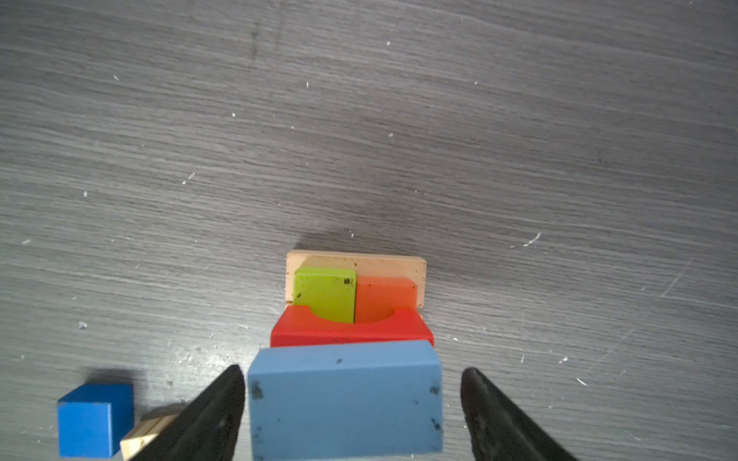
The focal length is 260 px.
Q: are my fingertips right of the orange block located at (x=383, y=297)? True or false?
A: false
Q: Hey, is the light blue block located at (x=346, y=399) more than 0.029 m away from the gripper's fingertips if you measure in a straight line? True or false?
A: false
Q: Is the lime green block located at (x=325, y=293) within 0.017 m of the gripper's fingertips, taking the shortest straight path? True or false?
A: false
